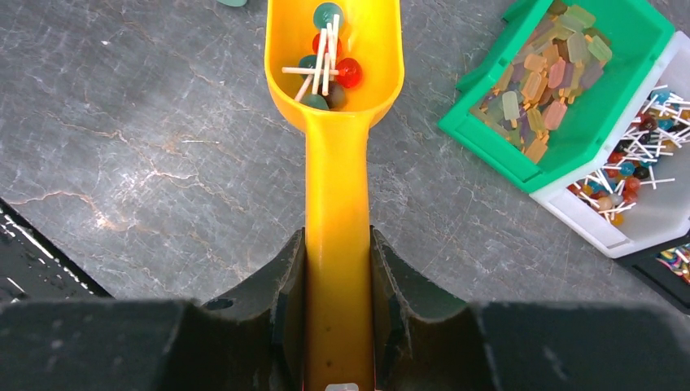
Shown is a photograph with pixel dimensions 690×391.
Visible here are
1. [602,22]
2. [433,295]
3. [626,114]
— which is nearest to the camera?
[433,295]

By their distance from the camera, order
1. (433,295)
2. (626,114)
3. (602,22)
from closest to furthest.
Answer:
(433,295) < (626,114) < (602,22)

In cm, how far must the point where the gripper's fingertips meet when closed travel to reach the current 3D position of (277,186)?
20.4

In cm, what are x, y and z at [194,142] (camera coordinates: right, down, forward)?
(-14.0, -5.1, 32.8)

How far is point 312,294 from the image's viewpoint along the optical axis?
113mm

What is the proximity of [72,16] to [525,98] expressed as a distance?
1.423ft

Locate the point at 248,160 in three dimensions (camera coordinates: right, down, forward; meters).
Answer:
(-0.091, -0.034, 0.337)

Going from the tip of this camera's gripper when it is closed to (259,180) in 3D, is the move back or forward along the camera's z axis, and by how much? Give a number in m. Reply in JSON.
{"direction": "forward", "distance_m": 0.189}

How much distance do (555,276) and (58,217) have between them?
506 mm

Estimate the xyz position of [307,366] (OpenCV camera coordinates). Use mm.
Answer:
(-11, 52, 107)

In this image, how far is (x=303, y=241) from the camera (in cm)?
12.6

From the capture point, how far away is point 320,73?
16.4 cm

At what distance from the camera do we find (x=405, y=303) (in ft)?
0.242

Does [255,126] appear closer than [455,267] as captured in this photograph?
Yes

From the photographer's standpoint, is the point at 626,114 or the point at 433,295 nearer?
the point at 433,295

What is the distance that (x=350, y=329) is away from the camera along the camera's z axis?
0.109 metres

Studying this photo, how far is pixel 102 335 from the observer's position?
32 millimetres

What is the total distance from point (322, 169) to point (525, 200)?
1.074ft

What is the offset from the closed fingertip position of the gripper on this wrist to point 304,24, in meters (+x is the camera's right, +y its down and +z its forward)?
(-0.017, -0.101, 0.022)

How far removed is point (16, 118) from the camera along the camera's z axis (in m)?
0.306

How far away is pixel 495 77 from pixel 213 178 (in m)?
0.264

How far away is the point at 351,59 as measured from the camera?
0.558ft

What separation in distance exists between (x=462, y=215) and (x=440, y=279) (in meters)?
0.072

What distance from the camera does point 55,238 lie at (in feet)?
1.036

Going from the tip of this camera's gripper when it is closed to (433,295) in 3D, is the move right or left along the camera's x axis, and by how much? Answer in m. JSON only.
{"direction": "right", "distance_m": 0.022}

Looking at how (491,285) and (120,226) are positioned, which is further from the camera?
(491,285)

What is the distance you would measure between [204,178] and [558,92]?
36.0cm
